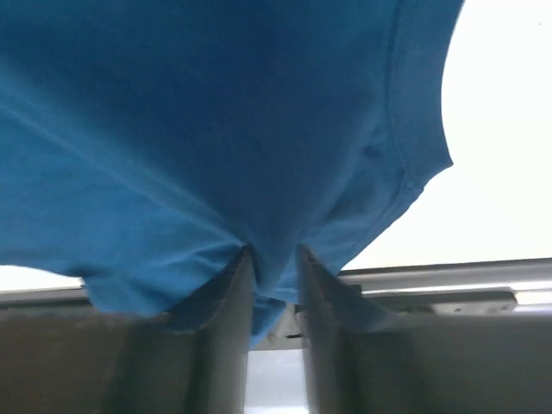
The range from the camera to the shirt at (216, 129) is 0.167 m.
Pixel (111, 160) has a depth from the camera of 0.183 m.
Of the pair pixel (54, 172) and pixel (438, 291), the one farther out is pixel (438, 291).
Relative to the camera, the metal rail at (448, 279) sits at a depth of 0.285 m.
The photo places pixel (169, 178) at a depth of 0.182 m.
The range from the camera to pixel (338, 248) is 0.235 m.
